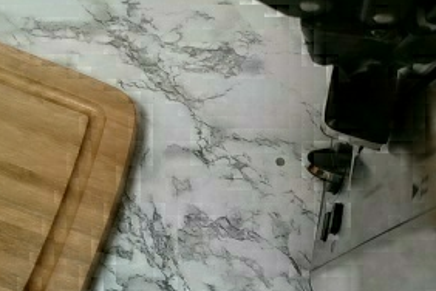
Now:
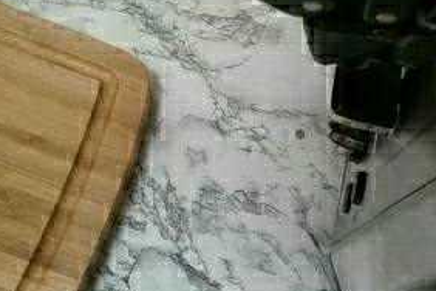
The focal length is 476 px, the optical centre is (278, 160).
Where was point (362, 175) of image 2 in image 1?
[339, 207]
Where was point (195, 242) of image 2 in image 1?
[181, 268]
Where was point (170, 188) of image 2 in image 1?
[156, 216]
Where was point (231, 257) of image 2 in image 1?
[215, 282]
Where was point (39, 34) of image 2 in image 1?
[27, 70]
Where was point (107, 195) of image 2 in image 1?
[96, 227]
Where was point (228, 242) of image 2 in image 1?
[212, 267]
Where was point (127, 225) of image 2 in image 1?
[115, 253]
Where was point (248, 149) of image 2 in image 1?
[230, 177]
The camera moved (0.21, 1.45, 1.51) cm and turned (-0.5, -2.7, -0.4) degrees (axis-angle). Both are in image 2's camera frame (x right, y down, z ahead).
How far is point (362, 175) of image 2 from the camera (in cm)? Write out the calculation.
Same point in image 1: (339, 207)
Lens distortion: small
With the camera's turn undone = (339, 207) rotated by (0.5, 2.7, 0.4) degrees = (362, 204)
Disparity in y = 204 - 175 = 29 px
Pixels from centre = 204 - 160 = 44 px
Depth = (focal length * move down - pixels from centre * move ahead) / disparity = (476 * 1.45 - 44 * 1.51) / 29 = (690.2 - 66.44) / 29 = 623.76 / 29 = 21.5 cm
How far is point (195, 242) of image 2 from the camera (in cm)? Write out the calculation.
Same point in image 1: (181, 268)
Lens distortion: small
With the camera's turn undone = (181, 268) rotated by (0.5, 2.7, 0.4) degrees = (204, 262)
Disparity in y = 262 - 242 = 20 px
Pixels from centre = 262 - 160 = 102 px
Depth = (focal length * move down - pixels from centre * move ahead) / disparity = (476 * 1.45 - 102 * 1.51) / 20 = (690.2 - 154.02) / 20 = 536.18 / 20 = 26.8 cm
